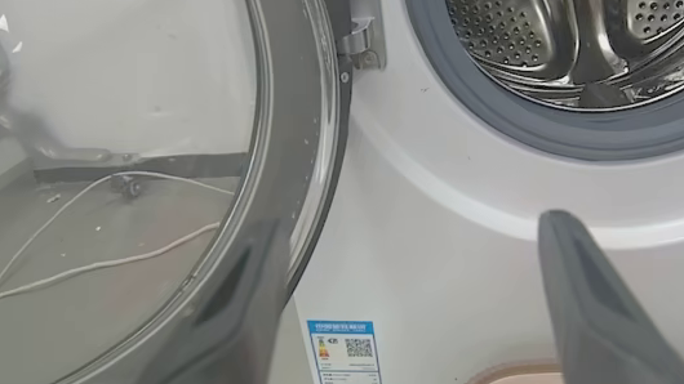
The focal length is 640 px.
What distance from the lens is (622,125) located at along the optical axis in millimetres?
512

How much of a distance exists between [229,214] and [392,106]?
0.191m

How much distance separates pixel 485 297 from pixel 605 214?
0.139 meters

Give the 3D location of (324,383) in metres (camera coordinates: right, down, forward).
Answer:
(-0.019, 0.211, 0.706)

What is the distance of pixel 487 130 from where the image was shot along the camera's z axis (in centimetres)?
53.0

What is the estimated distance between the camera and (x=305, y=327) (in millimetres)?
665

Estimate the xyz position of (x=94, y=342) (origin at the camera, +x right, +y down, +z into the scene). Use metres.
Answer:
(-0.134, 0.082, 0.368)

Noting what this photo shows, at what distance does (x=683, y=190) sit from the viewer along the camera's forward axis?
0.517 metres

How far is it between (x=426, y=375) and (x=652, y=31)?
557 millimetres

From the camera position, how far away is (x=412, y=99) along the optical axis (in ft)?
1.738

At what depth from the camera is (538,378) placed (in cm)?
54.9

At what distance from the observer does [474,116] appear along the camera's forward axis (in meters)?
0.527

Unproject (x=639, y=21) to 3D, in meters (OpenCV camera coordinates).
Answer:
(0.400, -0.233, 0.809)

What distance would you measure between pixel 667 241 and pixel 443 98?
9.36 inches

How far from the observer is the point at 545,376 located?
545mm

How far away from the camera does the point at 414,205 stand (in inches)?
22.05
